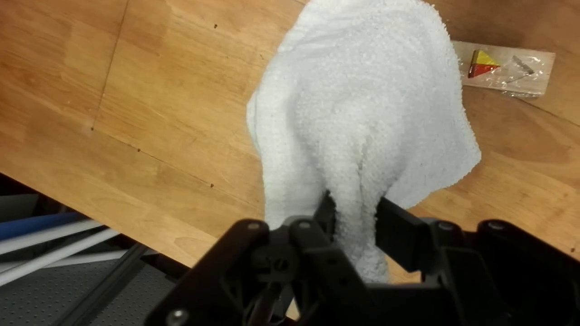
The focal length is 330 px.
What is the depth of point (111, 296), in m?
1.088
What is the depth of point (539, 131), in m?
0.454
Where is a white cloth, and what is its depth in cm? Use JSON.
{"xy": [361, 132], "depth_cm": 14.6}
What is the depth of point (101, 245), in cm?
128.6
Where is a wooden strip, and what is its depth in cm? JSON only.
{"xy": [522, 74], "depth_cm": 43.3}
